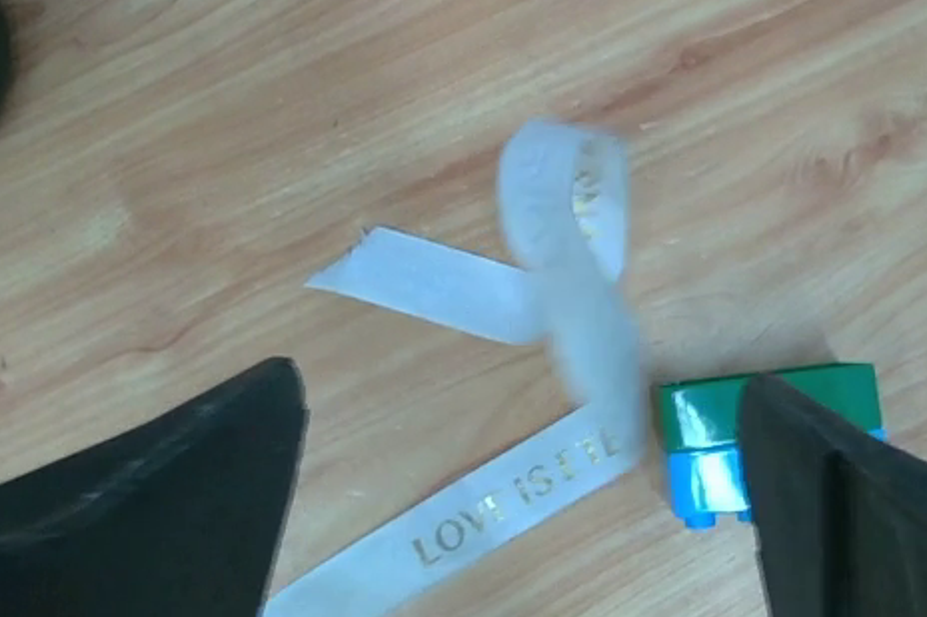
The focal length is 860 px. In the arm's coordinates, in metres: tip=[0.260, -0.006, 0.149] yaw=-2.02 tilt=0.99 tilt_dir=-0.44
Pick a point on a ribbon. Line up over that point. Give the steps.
Ribbon: pixel (550, 300)
Going straight down, the gripper lands at: (546, 377)
Gap right in the picture: about 0.001 m
Gap up in the picture: about 0.026 m
Picture right, in the arm's axes = (cos(yaw), sin(yaw)) = (cos(-2.02), sin(-2.02)) = (-0.434, -0.901)
Picture up, in the arm's axes = (-sin(yaw), cos(yaw)) = (0.901, -0.434)
Move = gap right * picture right + gap up * picture up = 0.001 * (-0.434, -0.901) + 0.026 * (0.901, -0.434) = (0.023, -0.012) m
Goal = tip + move = (0.260, -0.006) + (0.023, -0.012) = (0.283, -0.018) m
Distance to move = sqrt(0.023^2 + (-0.012)^2) = 0.026 m
Lined up before moving (within 0.02 m)? 0.026 >= 0.02, so no
